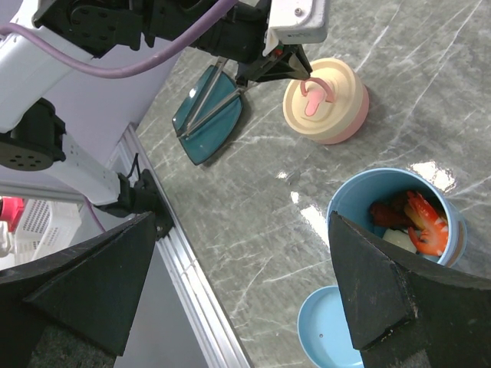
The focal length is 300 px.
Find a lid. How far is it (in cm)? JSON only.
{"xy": [321, 105], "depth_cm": 42.9}
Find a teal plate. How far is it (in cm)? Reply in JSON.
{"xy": [203, 142], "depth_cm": 65.3}
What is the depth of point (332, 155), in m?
0.476
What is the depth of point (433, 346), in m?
0.065
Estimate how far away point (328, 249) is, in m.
0.454
